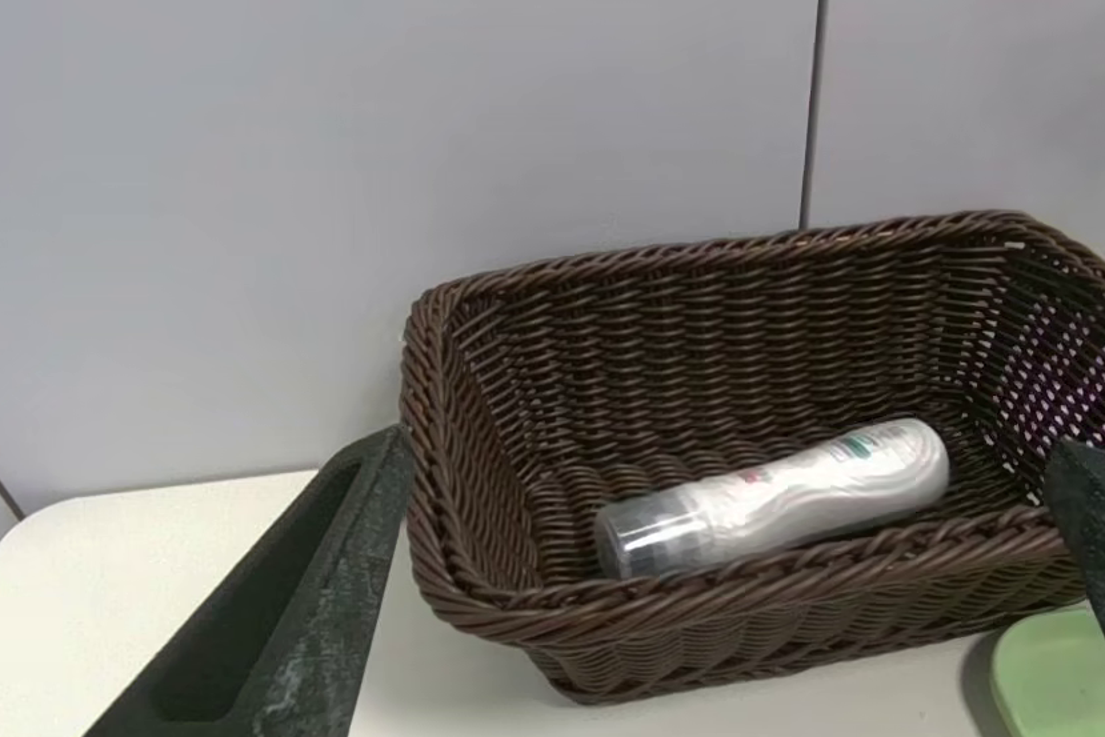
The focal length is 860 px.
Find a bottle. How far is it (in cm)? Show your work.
Position in the image: (864, 477)
Edge pixels: (600, 557), (947, 452)
Size in the image = sqrt((947 - 600)**2 + (557 - 452)**2) = 363 px
True size ~ 15.1 cm
Distance = focal length * true size / size in the image = 860 * 15.1 / 363 = 35.8 cm
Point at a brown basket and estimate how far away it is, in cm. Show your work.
Position in the image: (627, 371)
Edge pixels: (808, 231), (876, 652)
Size in the image = sqrt((876 - 808)**2 + (652 - 231)**2) = 426 px
True size ~ 18.8 cm
Distance = focal length * true size / size in the image = 860 * 18.8 / 426 = 38.0 cm
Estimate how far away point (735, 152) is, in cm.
36.9
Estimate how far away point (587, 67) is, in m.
0.337
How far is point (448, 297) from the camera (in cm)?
36.3
